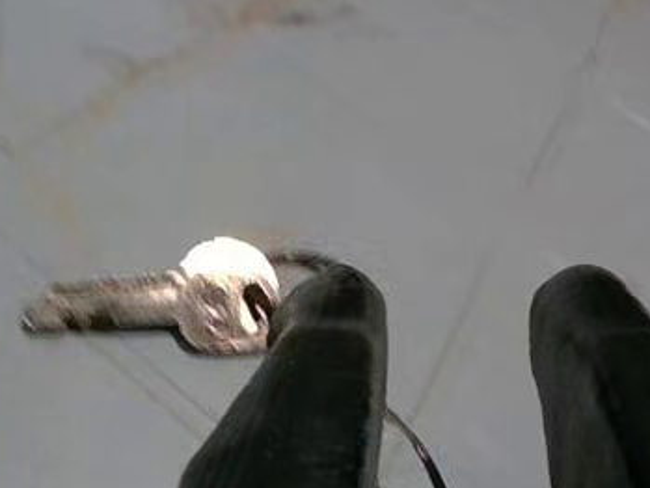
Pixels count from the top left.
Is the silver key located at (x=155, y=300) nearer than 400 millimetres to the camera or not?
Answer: Yep.
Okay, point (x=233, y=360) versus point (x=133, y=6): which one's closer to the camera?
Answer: Point (x=233, y=360).
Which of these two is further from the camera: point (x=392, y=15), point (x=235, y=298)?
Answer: Point (x=392, y=15).
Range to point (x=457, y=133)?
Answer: 241 millimetres.
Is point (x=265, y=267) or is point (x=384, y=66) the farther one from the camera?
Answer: Point (x=384, y=66).
